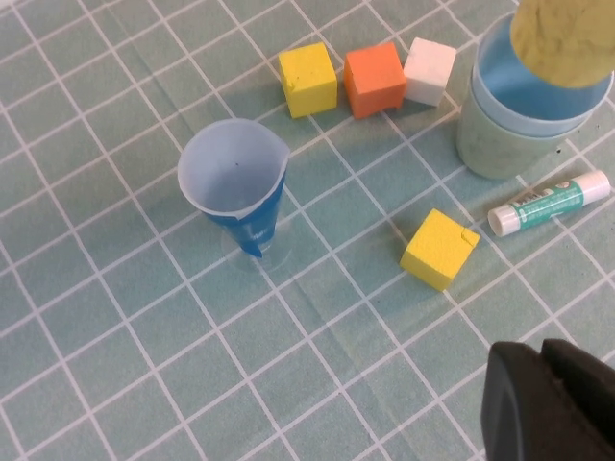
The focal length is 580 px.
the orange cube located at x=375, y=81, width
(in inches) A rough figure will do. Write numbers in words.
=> two inches
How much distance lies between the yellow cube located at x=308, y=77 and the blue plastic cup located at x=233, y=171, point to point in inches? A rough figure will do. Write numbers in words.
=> four inches
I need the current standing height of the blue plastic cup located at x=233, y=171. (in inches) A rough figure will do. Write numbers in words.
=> five inches
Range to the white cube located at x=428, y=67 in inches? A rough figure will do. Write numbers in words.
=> seventeen inches
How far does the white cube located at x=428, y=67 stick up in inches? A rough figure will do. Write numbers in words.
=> one inch
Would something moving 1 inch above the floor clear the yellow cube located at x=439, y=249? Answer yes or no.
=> no
